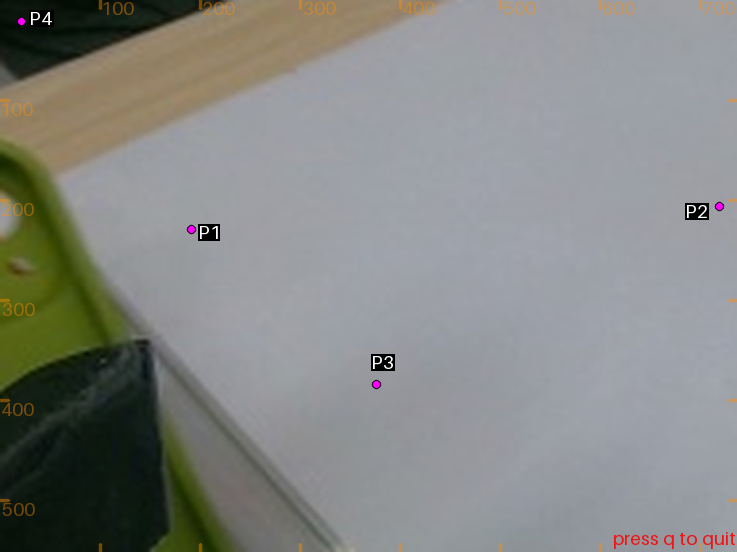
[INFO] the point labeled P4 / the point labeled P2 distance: 158 cm
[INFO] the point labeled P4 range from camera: 165 cm
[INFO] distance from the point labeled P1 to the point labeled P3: 10 cm
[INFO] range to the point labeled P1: 33 cm
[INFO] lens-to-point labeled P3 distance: 28 cm
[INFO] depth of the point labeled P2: 34 cm
